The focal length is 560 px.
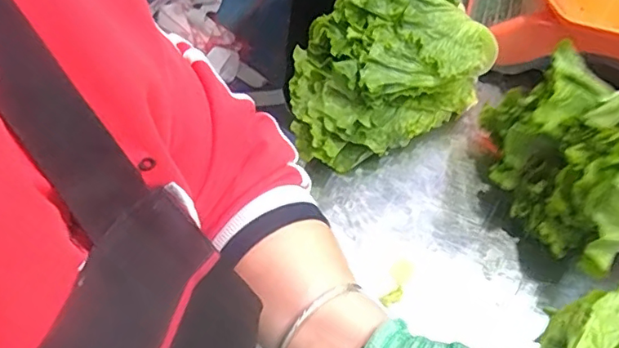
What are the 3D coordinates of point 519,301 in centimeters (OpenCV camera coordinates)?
(19.4, 11.8, 49.9)

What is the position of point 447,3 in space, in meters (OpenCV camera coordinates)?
(0.148, -0.181, 0.584)

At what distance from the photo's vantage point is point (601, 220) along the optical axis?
43.7cm

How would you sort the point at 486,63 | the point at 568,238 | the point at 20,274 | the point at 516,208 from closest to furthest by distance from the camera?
the point at 20,274
the point at 568,238
the point at 516,208
the point at 486,63

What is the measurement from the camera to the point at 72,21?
0.211 m

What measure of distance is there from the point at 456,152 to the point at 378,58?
5.65 inches

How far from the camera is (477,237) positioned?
0.537 meters

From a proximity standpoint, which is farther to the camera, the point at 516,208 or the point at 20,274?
the point at 516,208

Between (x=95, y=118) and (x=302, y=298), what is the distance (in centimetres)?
15.8

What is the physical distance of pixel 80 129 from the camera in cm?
21.2

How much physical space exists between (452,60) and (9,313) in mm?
472

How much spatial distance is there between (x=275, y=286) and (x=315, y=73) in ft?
1.054

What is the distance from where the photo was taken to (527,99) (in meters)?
0.551

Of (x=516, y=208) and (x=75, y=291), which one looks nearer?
(x=75, y=291)

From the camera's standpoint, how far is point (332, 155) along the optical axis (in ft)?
1.797

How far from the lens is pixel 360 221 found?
0.544 m

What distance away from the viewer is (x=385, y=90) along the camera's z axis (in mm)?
546

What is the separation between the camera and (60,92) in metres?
0.209

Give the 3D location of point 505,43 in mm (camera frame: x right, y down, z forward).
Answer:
(234, -155, 646)

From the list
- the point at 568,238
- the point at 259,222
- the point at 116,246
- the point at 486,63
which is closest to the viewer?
the point at 116,246

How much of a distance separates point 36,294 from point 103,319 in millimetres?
28

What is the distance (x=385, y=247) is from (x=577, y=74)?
231 millimetres

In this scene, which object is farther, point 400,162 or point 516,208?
point 400,162
